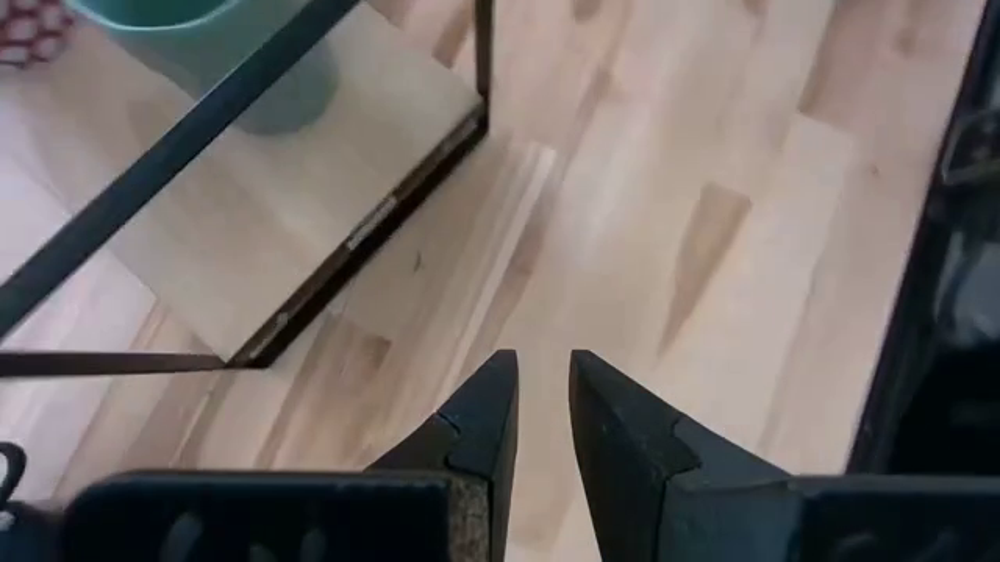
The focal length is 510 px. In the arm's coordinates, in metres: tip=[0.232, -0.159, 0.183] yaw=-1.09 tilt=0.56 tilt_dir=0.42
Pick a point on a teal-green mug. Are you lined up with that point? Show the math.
Teal-green mug: pixel (189, 38)
Spot straight below the gripper: (511, 386)
Offset right in the picture ≈ -0.124 m
Offset up in the picture ≈ 0.124 m
Picture right, in the arm's axes = (cos(yaw), sin(yaw)) = (cos(-1.09), sin(-1.09)) = (0.462, -0.887)
Picture up, in the arm's axes = (-sin(yaw), cos(yaw)) = (0.887, 0.462)
Move = offset right × picture right + offset up × picture up = -0.124 × (0.462, -0.887) + 0.124 × (0.887, 0.462) = (0.053, 0.167) m
Goal = tip + move = (0.232, -0.159) + (0.053, 0.167) = (0.285, 0.008) m
Distance to move = √(0.053² + 0.167²) = 0.175 m
Lined up (within 0.02 m)? 0.175 ≥ 0.02, so no
